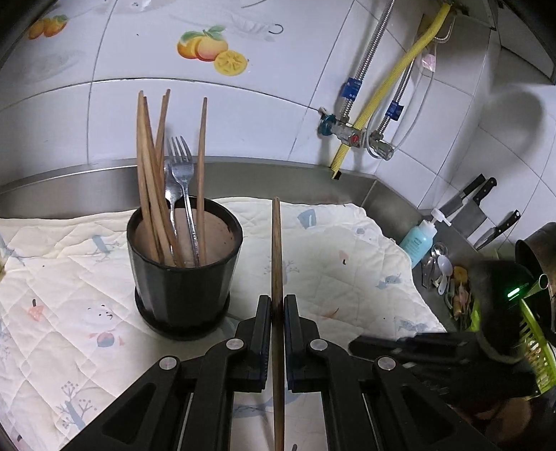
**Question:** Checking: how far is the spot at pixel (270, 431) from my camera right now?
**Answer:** 138 mm.

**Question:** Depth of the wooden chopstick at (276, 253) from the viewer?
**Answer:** 156 mm.

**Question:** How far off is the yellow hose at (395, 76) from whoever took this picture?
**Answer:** 299 mm.

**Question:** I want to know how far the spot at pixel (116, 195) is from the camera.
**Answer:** 227 mm.

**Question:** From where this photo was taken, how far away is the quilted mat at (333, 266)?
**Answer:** 370 mm.

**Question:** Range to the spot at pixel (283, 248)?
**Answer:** 364 mm.

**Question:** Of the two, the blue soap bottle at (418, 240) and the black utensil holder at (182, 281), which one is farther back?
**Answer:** The blue soap bottle.

